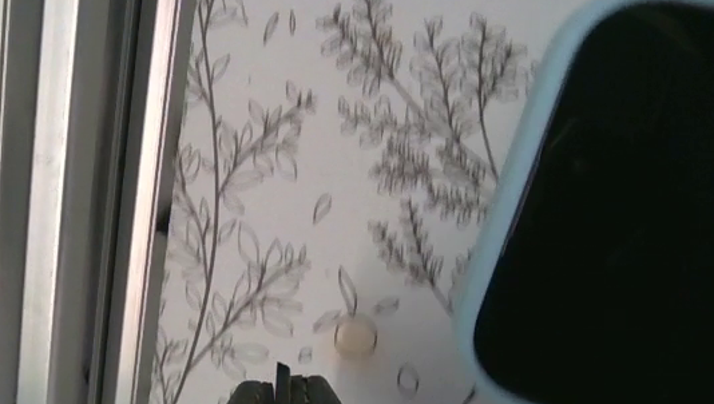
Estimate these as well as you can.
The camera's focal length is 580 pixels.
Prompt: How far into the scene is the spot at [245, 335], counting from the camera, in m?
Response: Looks like 0.123 metres.

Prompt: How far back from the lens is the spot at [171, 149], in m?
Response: The depth is 0.121 metres.

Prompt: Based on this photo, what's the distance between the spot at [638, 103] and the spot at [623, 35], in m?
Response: Roughly 0.012 metres in a straight line.

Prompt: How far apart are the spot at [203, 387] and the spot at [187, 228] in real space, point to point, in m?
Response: It's about 0.037 metres.

